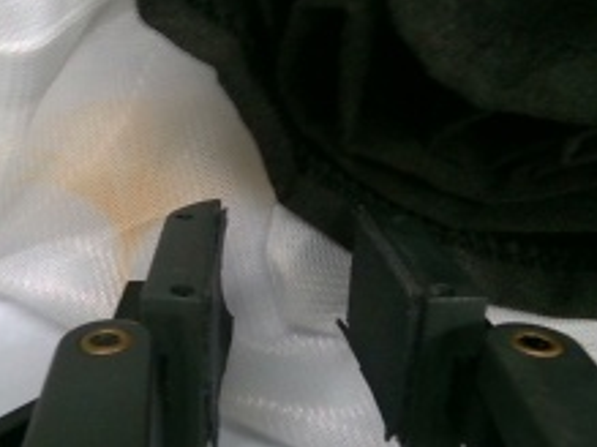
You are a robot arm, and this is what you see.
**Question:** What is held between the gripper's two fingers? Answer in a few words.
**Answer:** Nothing, the fingers are open

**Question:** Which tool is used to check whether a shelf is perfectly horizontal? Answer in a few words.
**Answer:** A spirit level

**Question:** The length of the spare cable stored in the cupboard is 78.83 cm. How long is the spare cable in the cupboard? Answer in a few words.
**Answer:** 78.83 cm

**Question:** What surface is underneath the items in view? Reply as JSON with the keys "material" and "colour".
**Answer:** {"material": "fabric", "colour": "white"}

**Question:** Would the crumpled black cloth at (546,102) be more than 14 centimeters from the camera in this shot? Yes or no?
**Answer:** no

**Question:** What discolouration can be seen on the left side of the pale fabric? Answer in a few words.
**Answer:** A yellowish-brown stain

